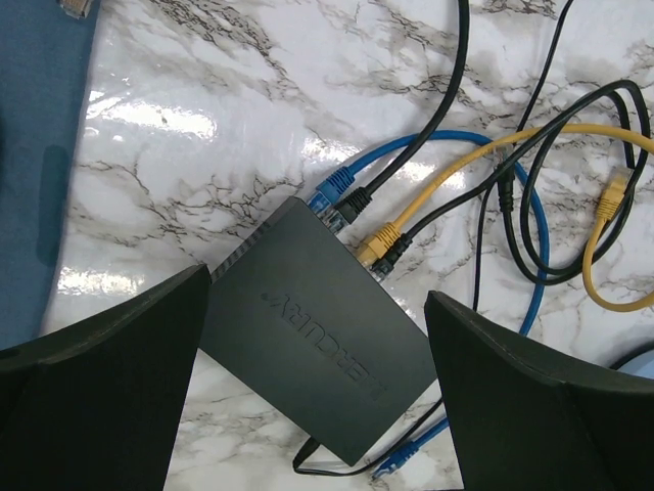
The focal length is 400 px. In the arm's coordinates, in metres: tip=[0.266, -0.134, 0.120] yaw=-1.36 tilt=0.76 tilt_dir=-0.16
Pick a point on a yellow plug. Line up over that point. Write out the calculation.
Yellow plug: pixel (373, 248)
Going straight down, the gripper lands at: (271, 259)
Offset right in the picture ≈ 0.066 m
Offset up in the picture ≈ 0.002 m
Picture right, in the arm's axes = (cos(yaw), sin(yaw)) = (cos(-1.36), sin(-1.36)) = (0.209, -0.978)
Picture up, in the arm's axes = (-sin(yaw), cos(yaw)) = (0.978, 0.209)
Move = offset right × picture right + offset up × picture up = 0.066 × (0.209, -0.978) + 0.002 × (0.978, 0.209) = (0.016, -0.064) m
Target = tip + move = (0.266, -0.134) + (0.016, -0.064) = (0.282, -0.198) m
Distance to move = √(0.016² + (-0.064)²) = 0.066 m
Lined up already (within 0.02 m)? 0.066 ≥ 0.02, so no
